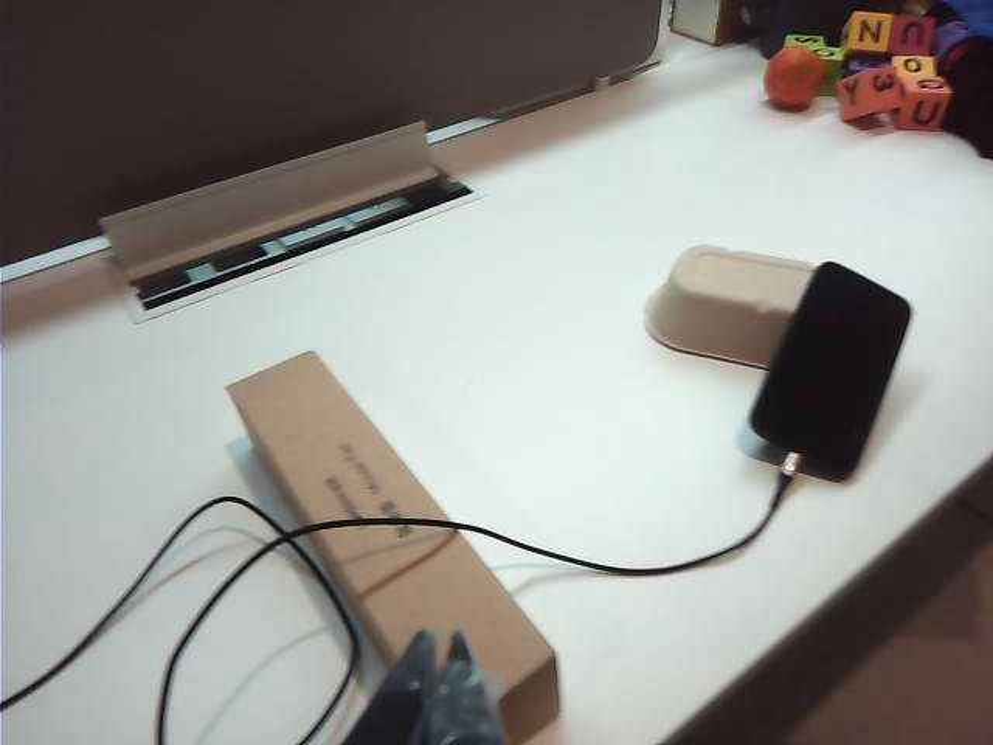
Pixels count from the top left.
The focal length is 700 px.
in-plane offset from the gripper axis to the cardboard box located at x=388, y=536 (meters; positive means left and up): (0.061, -0.192)
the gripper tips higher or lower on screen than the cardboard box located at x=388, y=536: lower
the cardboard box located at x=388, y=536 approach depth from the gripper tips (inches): 9.3
